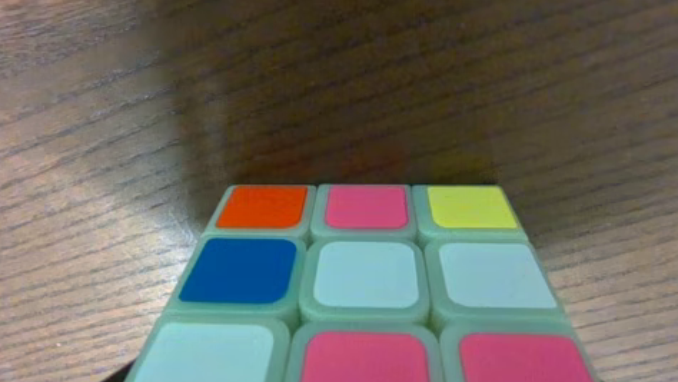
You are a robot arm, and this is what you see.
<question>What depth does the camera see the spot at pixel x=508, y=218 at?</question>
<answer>8.4 centimetres</answer>
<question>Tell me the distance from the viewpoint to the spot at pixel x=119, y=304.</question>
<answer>11.5 centimetres</answer>
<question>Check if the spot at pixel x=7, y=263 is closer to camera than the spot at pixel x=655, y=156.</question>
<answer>No</answer>
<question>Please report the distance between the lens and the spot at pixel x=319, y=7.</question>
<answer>7.9 centimetres</answer>
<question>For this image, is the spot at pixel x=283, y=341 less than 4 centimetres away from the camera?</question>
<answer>No</answer>
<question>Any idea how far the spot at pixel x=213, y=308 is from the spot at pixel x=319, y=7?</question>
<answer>5.2 centimetres</answer>
